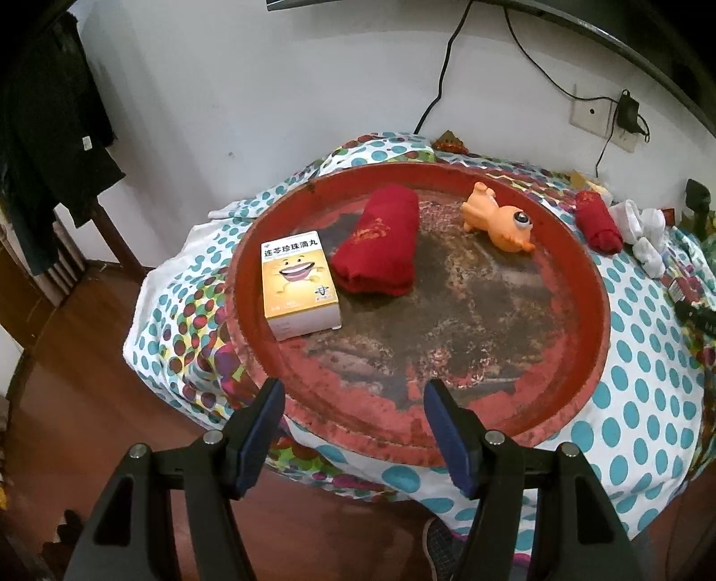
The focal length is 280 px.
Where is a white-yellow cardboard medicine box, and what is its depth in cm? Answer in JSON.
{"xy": [299, 289], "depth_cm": 18.8}
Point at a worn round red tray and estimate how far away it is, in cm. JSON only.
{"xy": [513, 331], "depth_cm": 18.5}
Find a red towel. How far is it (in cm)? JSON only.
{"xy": [374, 261], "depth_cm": 18.5}
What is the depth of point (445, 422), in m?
0.086
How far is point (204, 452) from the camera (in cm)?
6.4
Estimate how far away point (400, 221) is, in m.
0.200
